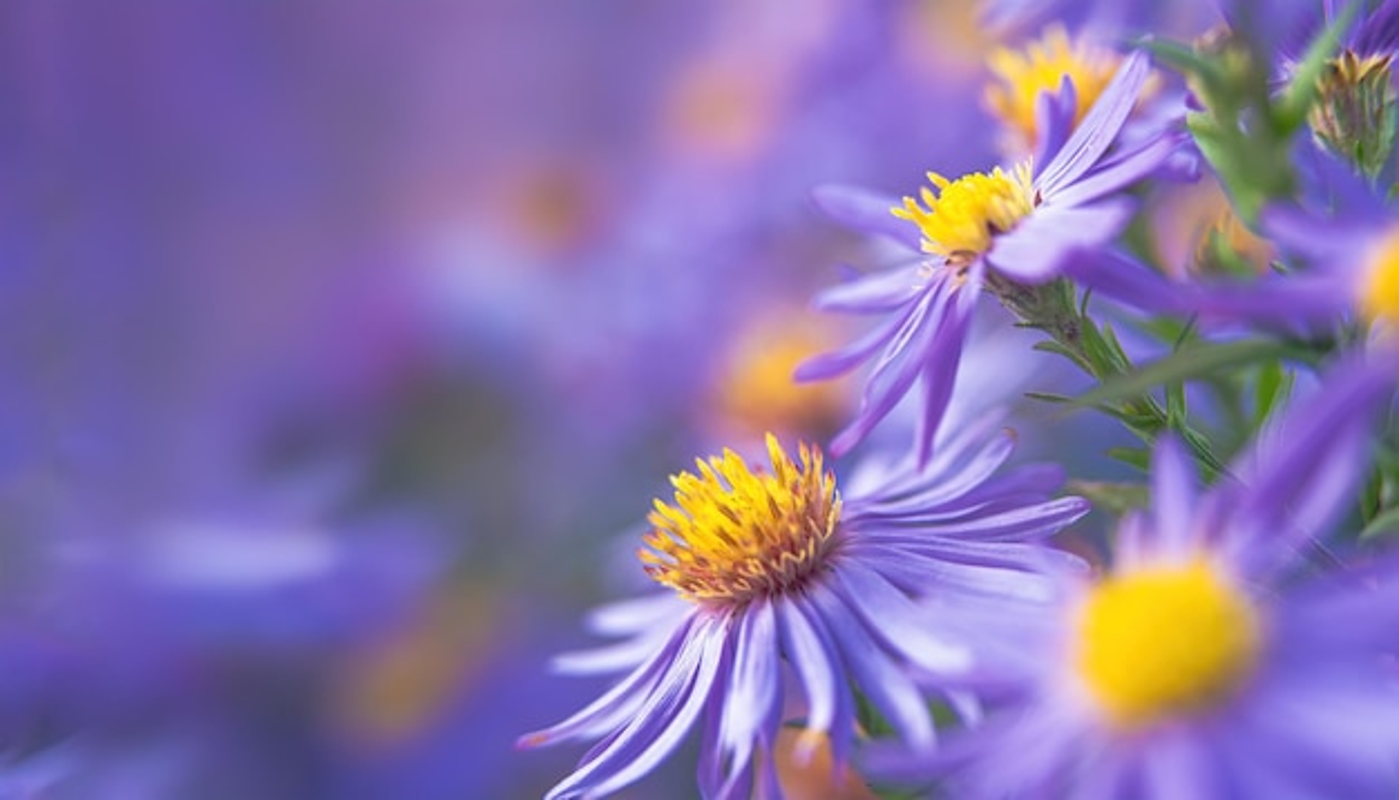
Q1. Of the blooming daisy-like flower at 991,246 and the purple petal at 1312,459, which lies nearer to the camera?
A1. The purple petal

